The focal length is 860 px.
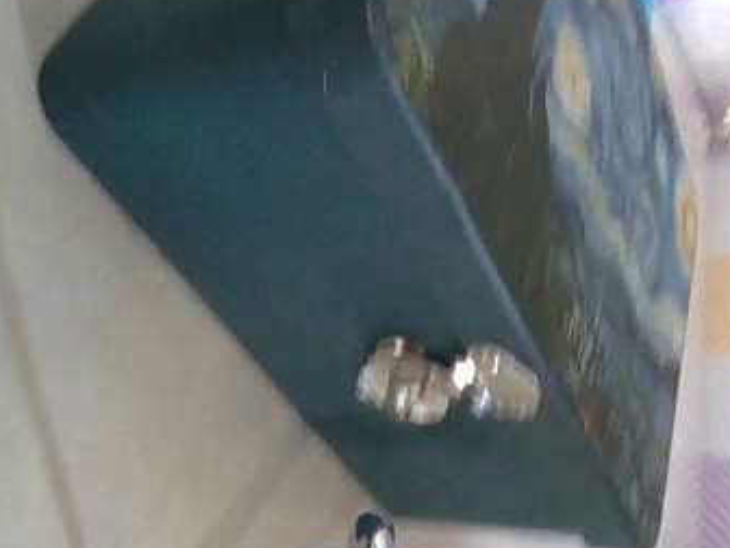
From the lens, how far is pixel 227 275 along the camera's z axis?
0.566 ft

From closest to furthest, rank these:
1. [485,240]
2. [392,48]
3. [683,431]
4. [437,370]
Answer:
[392,48] → [485,240] → [437,370] → [683,431]

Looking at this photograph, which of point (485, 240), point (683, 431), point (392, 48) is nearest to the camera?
point (392, 48)

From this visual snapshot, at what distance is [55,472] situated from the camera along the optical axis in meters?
0.15

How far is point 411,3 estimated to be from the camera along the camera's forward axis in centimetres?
11.9

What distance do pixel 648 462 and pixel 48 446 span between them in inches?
5.61

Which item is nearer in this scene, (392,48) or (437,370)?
(392,48)

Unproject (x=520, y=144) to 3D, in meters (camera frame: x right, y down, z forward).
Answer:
(0.027, -0.023, 0.151)

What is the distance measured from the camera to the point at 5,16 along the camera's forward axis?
0.494ft

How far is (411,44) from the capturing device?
0.390ft

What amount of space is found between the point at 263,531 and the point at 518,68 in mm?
121

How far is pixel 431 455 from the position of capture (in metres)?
0.21

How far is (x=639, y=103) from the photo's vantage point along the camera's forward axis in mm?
224

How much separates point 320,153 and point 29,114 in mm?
59

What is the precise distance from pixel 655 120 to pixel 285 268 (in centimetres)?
12.8

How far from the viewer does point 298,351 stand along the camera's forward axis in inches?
7.39

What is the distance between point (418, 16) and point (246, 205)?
48 mm

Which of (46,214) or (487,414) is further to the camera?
(487,414)

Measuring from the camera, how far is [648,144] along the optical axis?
0.748 feet

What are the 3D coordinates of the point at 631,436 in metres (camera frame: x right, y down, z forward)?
(0.063, 0.039, 0.203)

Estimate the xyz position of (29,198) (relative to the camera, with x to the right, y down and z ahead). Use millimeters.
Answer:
(-60, -13, 153)

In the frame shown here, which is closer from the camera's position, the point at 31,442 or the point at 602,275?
the point at 31,442

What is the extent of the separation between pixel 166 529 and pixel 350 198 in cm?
8.4
